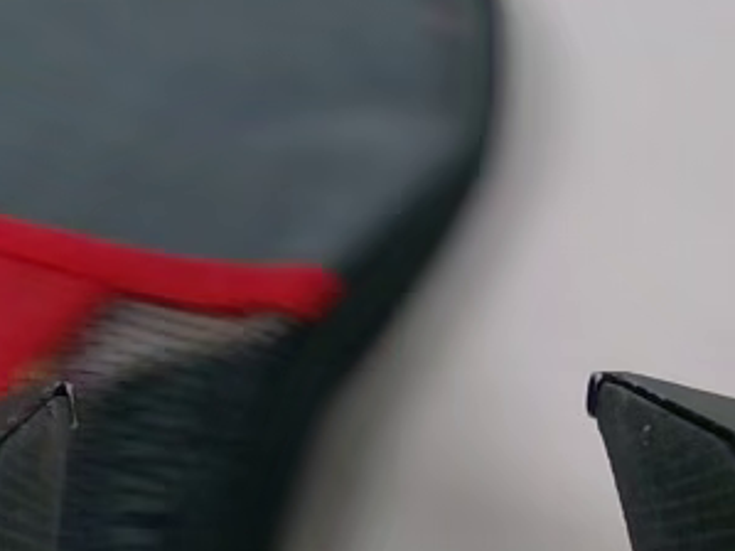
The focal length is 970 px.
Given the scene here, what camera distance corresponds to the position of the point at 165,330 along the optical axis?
0.181 m

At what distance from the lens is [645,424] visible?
0.097 metres

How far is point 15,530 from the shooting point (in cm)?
7.6

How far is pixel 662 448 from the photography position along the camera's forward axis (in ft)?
0.304

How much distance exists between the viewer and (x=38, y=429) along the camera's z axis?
0.085 meters

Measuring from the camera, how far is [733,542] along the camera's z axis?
0.079 m

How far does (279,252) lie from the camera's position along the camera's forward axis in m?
0.196

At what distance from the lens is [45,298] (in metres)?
0.184

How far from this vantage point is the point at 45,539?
0.278ft
